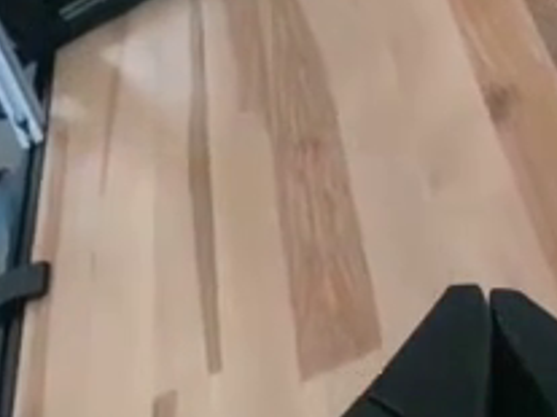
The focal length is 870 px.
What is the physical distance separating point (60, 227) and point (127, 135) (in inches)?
3.15

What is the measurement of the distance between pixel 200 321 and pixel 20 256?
0.611 feet

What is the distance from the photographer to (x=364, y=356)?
42.5 cm

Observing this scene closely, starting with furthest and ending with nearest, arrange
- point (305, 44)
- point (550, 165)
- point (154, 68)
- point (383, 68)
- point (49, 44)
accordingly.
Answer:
point (49, 44) > point (154, 68) > point (305, 44) > point (383, 68) > point (550, 165)

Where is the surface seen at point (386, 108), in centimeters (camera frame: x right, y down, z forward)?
(6.6, -6.0, 51.8)

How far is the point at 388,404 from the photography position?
0.072 m

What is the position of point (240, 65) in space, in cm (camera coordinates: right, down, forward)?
(-2.5, -10.2, 62.5)

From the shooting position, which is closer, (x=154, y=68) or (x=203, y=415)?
(x=203, y=415)

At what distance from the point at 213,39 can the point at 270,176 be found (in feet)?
0.559

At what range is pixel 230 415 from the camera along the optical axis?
1.478ft

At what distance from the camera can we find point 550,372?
0.077m

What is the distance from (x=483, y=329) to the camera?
8.8cm

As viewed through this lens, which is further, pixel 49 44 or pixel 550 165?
pixel 49 44

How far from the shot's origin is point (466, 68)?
1.643 feet

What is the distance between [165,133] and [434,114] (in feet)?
0.694

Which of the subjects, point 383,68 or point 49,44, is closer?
point 383,68

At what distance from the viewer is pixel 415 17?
0.551 m

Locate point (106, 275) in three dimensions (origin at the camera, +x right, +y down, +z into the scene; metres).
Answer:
(-0.105, 0.041, 0.567)

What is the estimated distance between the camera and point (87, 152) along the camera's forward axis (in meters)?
0.662

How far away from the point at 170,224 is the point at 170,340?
88mm

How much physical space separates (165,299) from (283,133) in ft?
0.412

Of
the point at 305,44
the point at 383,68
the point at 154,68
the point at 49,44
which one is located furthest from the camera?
the point at 49,44

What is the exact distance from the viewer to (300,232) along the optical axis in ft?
1.631
